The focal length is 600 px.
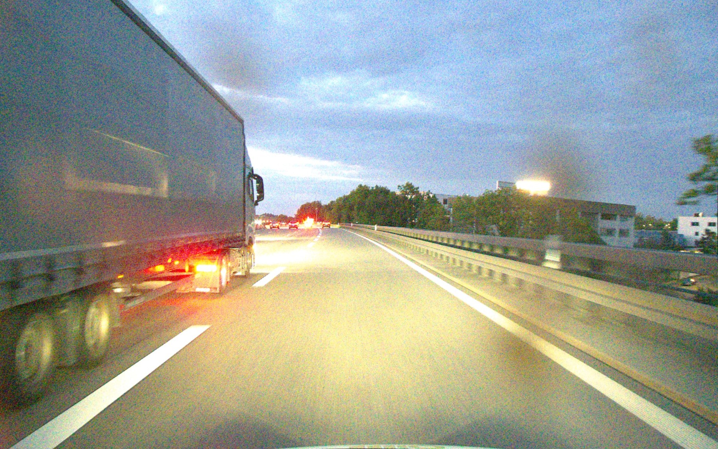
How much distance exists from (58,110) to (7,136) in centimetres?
86

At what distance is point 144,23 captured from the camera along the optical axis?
294 inches

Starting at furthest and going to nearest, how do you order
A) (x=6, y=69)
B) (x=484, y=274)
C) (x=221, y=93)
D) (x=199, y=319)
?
(x=484, y=274)
(x=221, y=93)
(x=199, y=319)
(x=6, y=69)

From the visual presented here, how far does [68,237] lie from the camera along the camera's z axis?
544 cm

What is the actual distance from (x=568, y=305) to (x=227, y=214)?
721 cm

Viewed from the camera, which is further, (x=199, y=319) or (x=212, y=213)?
(x=212, y=213)

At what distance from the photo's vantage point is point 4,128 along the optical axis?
448cm

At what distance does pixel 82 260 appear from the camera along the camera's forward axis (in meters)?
5.80

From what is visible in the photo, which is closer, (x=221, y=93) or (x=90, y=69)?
(x=90, y=69)

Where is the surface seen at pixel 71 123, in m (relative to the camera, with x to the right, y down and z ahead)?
(-2.71, -0.86, 5.58)

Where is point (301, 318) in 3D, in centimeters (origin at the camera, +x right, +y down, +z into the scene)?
(-97, 144, 938)

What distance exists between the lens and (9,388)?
15.4 ft

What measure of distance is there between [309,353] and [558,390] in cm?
281

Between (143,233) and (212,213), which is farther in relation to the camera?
(212,213)

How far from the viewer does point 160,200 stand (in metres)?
8.37

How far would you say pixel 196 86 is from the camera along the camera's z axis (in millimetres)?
10528

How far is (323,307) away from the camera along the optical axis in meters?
10.6

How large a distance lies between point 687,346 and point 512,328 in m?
2.32

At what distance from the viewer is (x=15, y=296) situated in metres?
4.65

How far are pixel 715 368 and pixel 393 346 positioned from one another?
3.41m

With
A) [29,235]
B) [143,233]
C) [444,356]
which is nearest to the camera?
[29,235]

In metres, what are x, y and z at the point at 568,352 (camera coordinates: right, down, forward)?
(2.34, 1.44, 6.93)

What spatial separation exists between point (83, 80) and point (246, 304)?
585 centimetres
